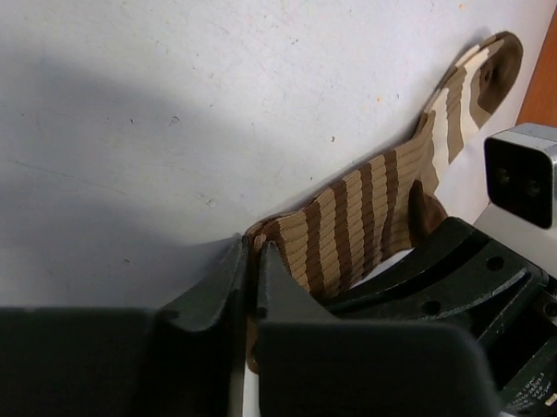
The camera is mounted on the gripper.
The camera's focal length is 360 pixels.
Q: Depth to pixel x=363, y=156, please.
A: 205 mm.
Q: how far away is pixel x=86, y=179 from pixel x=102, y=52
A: 35 mm.
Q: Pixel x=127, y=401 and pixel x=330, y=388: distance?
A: 17 mm.
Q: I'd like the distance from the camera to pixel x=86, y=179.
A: 100 mm.
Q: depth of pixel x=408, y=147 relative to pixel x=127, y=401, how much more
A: 194 mm.
